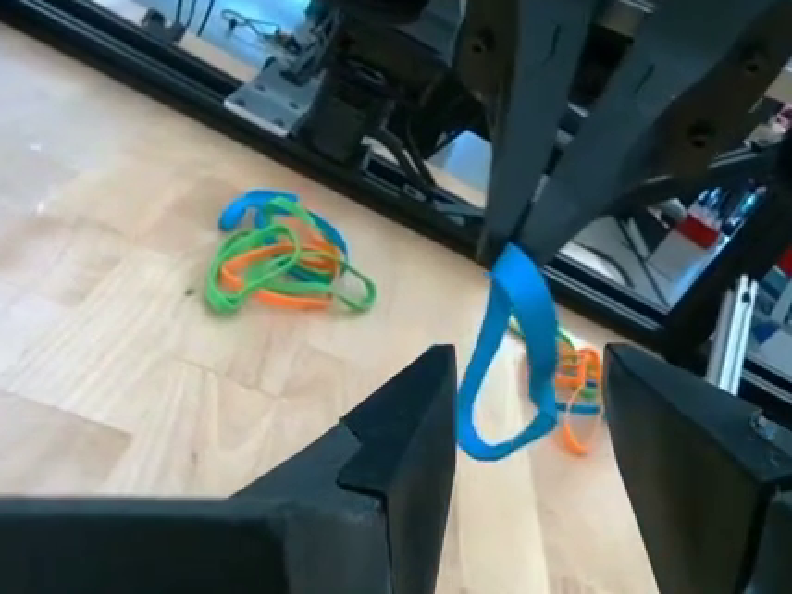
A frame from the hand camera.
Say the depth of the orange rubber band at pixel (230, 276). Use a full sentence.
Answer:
The depth at the orange rubber band at pixel (230, 276) is 31.5 centimeters.
